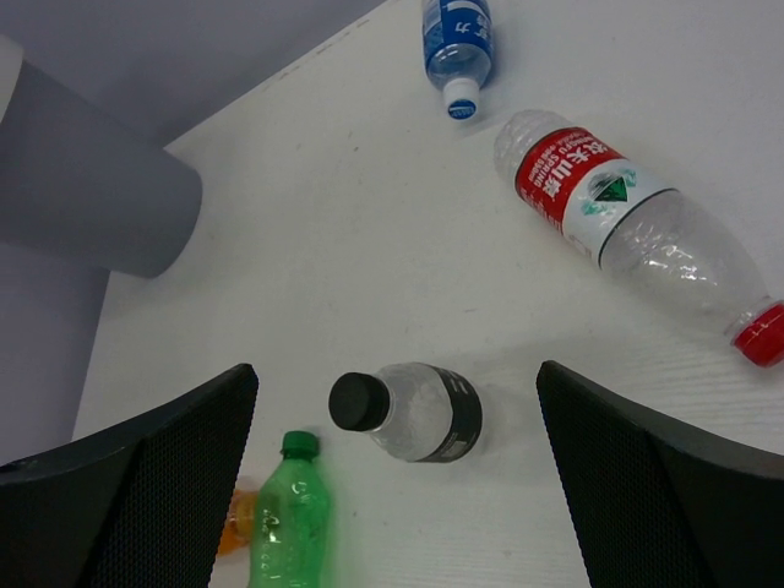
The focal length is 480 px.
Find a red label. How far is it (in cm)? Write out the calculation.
Location: (567, 153)
Endpoints: (533, 206), (592, 134)
Size in pixels = sqrt((592 - 533)^2 + (206 - 134)^2) = 93 px
Physical size ≈ 6.0 cm
Depth = focal length * physical size / size in pixels = 480 * 6.0 / 93 = 31.0 cm
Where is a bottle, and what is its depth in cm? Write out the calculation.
Location: (652, 238)
Endpoints: (620, 277), (677, 191)
Size in pixels = sqrt((677 - 620)^2 + (277 - 191)^2) = 103 px
Physical size ≈ 5.8 cm
Depth = focal length * physical size / size in pixels = 480 * 5.8 / 103 = 27.0 cm
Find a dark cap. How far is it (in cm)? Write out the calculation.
Location: (360, 395)
Endpoints: (330, 401), (388, 401)
Size in pixels = 388 - 330 = 58 px
Physical size ≈ 3.3 cm
Depth = focal length * physical size / size in pixels = 480 * 3.3 / 58 = 27.3 cm
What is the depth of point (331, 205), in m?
0.536
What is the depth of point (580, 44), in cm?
40.4
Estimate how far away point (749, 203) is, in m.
0.298
